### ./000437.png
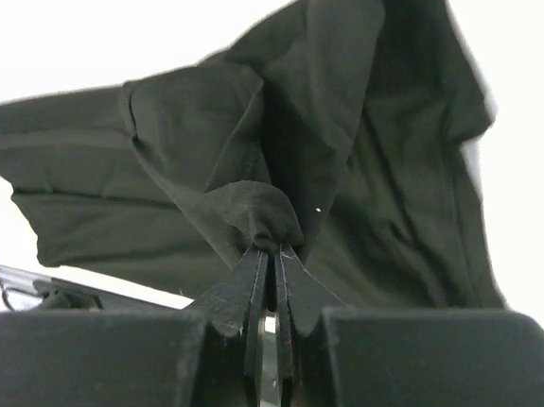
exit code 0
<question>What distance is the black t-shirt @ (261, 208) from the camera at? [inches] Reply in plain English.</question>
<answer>In this image, the depth of the black t-shirt @ (261, 208) is roughly 5.4 inches.</answer>
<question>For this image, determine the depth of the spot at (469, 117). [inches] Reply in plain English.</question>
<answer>The spot at (469, 117) lies at roughly 8.4 inches from the camera.</answer>
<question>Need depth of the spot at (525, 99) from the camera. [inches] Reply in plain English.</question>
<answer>Looking through the camera, the spot at (525, 99) is about 7.8 inches away.</answer>
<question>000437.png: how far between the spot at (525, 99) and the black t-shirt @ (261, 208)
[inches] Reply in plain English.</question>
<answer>The direct distance between the spot at (525, 99) and the black t-shirt @ (261, 208) works out to 6.5 inches.</answer>
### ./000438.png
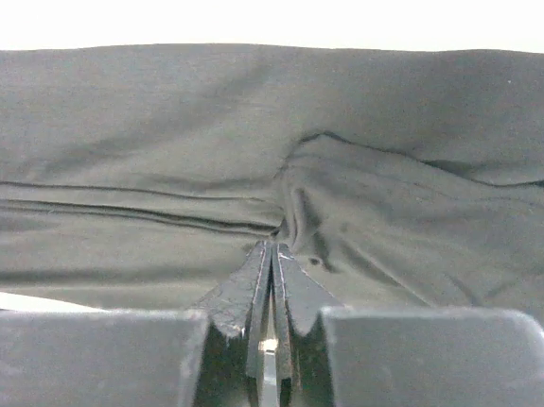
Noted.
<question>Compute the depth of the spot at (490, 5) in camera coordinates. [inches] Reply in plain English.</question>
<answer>The range from the camera to the spot at (490, 5) is 5.5 inches.</answer>
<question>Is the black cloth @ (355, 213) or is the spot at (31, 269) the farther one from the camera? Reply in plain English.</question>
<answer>Of the pair the black cloth @ (355, 213) and the spot at (31, 269), the one farther out is the spot at (31, 269).</answer>
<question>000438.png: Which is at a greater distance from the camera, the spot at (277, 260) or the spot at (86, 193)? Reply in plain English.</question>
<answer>Depth comparison of the spot at (277, 260) and the spot at (86, 193): the farther is the spot at (86, 193).</answer>
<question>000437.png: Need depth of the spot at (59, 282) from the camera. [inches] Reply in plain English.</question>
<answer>The distance between the lens and the spot at (59, 282) is 26.0 inches.</answer>
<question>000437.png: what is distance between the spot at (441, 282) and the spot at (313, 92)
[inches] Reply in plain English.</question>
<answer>From the spot at (441, 282) to the spot at (313, 92) it is 6.6 inches.</answer>
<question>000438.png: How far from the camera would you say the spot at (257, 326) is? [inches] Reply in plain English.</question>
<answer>The camera is separated from the spot at (257, 326) by 3.2 inches.</answer>
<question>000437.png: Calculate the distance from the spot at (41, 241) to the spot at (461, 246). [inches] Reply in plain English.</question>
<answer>distance from the spot at (41, 241) to the spot at (461, 246) is roughly 23.1 inches</answer>
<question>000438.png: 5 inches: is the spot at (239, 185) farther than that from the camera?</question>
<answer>yep</answer>
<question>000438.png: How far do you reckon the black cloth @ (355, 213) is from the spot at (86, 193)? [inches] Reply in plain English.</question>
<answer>The estimated distance from the spot at (86, 193) to the black cloth @ (355, 213) is 7.2 inches.</answer>
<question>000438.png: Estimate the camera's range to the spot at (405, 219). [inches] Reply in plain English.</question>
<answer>Seen from the camera, the spot at (405, 219) lies at a depth of 7.9 inches.</answer>
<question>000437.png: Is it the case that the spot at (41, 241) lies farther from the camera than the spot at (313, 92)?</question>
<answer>yep</answer>
